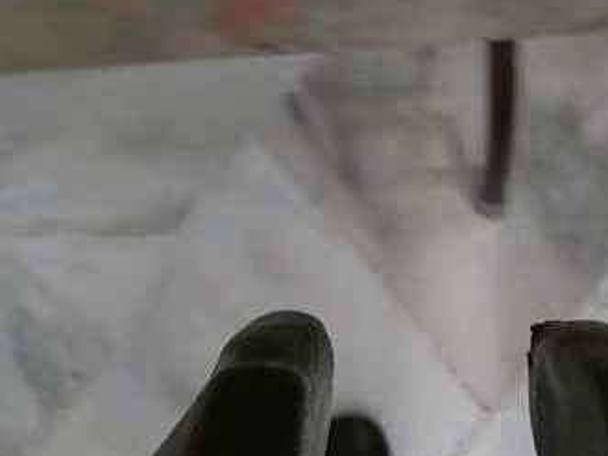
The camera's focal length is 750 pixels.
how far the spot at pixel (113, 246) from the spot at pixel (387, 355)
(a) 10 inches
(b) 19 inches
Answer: (a) 10 inches
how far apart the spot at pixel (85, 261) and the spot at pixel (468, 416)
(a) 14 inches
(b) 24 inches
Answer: (a) 14 inches
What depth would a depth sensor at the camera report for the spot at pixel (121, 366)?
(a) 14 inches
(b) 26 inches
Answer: (b) 26 inches
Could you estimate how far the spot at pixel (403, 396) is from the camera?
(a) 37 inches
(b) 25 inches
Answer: (b) 25 inches
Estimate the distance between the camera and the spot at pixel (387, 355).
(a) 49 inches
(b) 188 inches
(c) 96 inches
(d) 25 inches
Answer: (d) 25 inches
